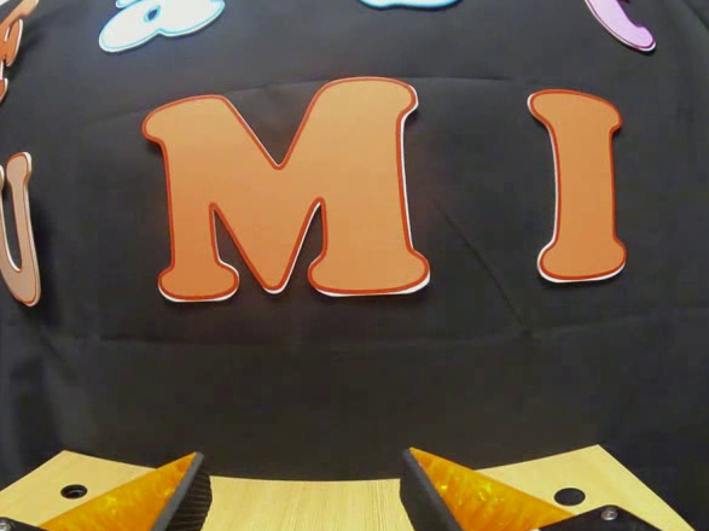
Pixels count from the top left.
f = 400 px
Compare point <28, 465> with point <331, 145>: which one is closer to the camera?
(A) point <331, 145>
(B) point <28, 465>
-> A
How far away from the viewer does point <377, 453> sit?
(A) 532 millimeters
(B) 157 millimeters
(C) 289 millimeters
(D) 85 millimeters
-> A
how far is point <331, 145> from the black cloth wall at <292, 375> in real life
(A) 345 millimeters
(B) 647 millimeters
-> A
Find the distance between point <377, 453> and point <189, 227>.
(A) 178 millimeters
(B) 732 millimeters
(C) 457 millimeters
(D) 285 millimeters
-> C
